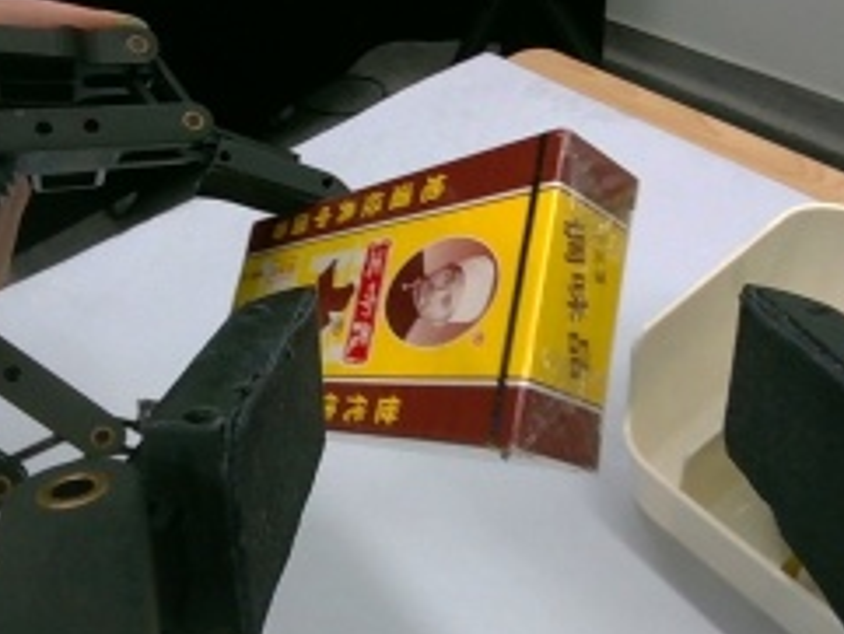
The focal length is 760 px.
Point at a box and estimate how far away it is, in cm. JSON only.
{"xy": [464, 257], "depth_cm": 14.6}
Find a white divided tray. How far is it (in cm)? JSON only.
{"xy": [814, 250], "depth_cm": 34.1}
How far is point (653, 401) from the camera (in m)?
0.322
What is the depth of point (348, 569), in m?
0.334
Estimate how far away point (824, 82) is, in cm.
150.9
